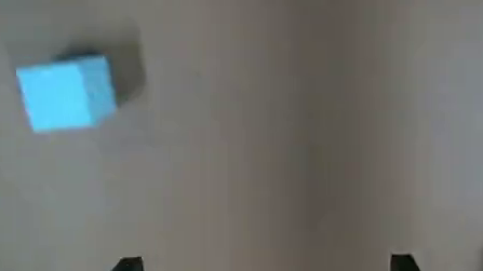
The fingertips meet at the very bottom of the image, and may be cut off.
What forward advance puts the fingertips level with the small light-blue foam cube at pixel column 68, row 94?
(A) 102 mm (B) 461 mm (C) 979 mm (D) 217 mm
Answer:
(D) 217 mm
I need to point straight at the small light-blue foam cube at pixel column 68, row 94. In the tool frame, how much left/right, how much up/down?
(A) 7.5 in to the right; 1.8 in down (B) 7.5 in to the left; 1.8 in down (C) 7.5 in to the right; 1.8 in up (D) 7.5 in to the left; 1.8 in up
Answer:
(D) 7.5 in to the left; 1.8 in up
